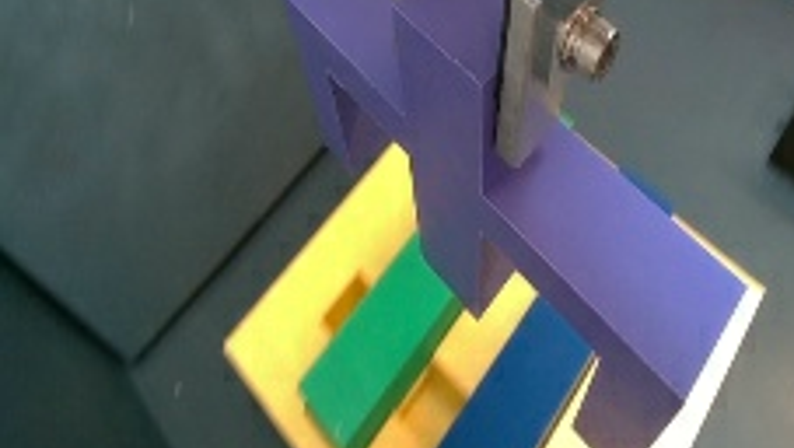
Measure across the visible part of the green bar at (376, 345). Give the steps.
Actual span ≈ 4.6 cm
Edges: (348, 324), (418, 377)
Span in pixels = √((418 - 348)² + (377 - 324)²) = 88 px
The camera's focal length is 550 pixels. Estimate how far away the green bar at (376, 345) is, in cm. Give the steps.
Distance from the camera = focal length × actual span / span in pixels = 550 × 4.6 / 88 = 28.8 cm
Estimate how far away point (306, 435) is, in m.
0.305
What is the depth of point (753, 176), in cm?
41.7
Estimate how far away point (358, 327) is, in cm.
30.1
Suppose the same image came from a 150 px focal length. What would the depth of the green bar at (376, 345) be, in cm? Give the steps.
Distance from the camera = focal length × actual span / span in pixels = 150 × 4.6 / 88 = 7.8 cm
